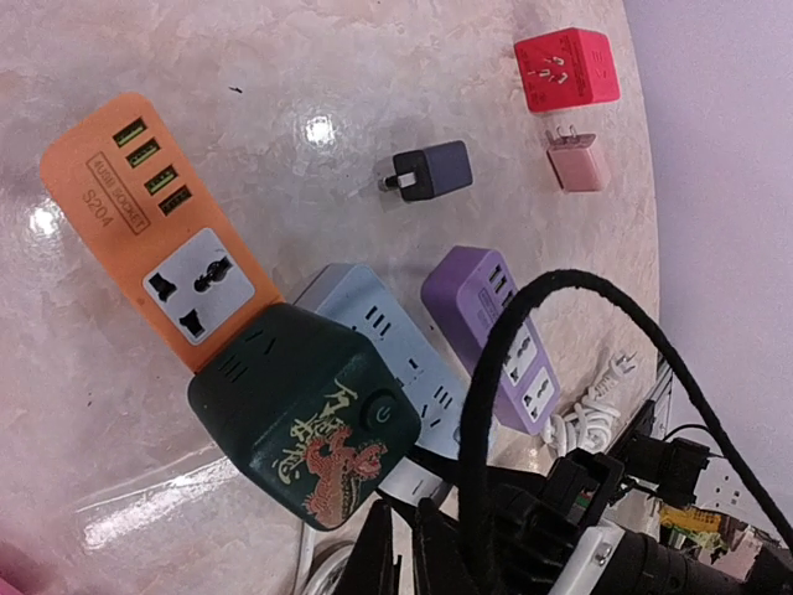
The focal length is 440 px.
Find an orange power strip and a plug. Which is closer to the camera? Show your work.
Orange power strip: at (119, 176), depth ≈ 12.7 cm
Plug: at (430, 172), depth ≈ 22.5 cm
Compare the depths: 12.7 < 22.5
Closer: orange power strip
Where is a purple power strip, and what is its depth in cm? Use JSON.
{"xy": [468, 288], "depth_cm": 25.1}
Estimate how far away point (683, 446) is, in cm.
46.8
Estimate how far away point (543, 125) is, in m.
0.336
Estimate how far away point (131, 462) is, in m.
0.170
